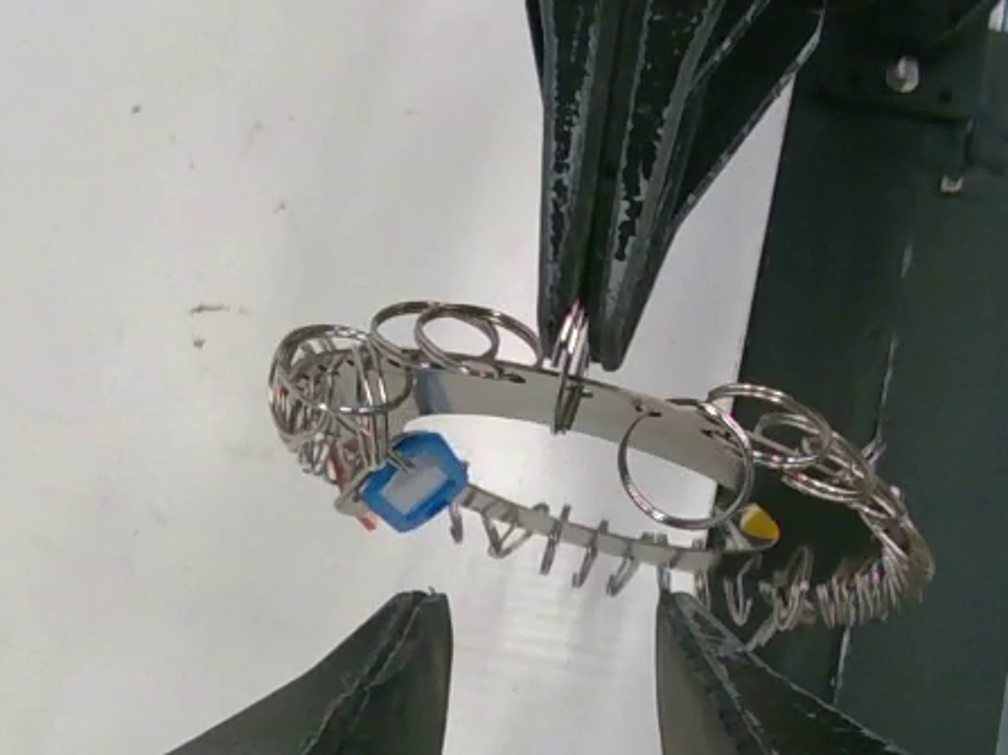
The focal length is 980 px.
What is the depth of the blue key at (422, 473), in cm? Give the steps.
Physical span ≈ 1.8 cm
Opposite edges: (379, 517), (449, 447)
Span in the image = √((449 - 379)² + (517 - 447)²) = 99 px
Depth = focal length × physical span / span in the image = 980 × 1.8 / 99 = 17.8 cm
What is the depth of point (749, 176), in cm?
43.4
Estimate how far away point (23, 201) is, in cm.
44.3
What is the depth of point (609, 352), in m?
0.146
